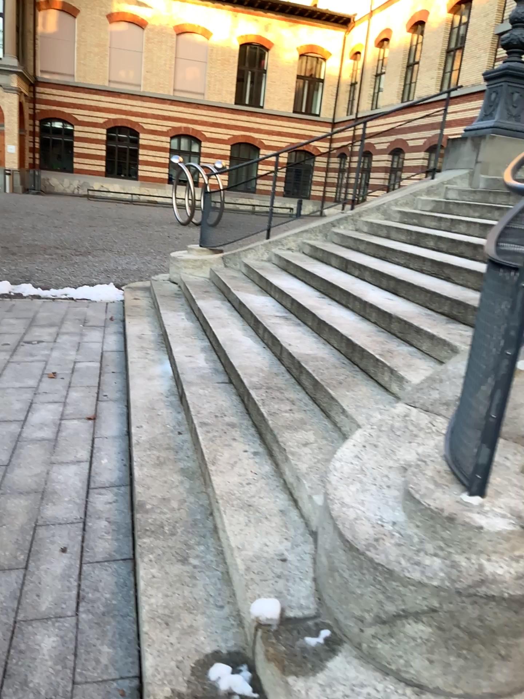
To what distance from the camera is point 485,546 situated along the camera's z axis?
1.57 m

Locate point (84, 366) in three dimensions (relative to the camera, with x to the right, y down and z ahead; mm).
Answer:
(-1421, 194, 4609)

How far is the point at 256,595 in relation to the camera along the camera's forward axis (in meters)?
1.93

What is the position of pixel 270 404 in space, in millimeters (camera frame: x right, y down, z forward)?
(49, 333, 3062)

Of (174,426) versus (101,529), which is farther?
(174,426)

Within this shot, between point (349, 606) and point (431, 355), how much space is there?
1724 millimetres

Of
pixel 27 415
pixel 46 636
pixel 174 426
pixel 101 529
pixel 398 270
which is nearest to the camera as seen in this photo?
pixel 46 636

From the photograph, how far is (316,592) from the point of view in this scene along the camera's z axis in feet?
6.13

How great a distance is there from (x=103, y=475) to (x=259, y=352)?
1376 mm

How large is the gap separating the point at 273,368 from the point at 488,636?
2281 mm

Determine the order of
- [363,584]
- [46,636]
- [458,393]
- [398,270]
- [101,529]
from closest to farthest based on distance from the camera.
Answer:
[363,584] < [458,393] < [46,636] < [101,529] < [398,270]

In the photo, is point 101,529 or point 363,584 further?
point 101,529

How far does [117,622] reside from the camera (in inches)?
81.1

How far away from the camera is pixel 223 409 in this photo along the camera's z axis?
3.27 m

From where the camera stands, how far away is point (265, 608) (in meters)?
1.75

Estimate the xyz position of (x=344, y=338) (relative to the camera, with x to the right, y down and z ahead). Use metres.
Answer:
(0.53, -0.02, 3.64)

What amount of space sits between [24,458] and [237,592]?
1722mm

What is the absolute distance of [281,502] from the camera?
2.39 meters

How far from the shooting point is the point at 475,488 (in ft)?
5.70

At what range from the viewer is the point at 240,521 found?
225 cm

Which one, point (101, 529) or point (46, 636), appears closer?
point (46, 636)

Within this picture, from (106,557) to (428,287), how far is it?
2.65 metres

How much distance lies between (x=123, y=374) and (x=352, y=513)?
3122 mm
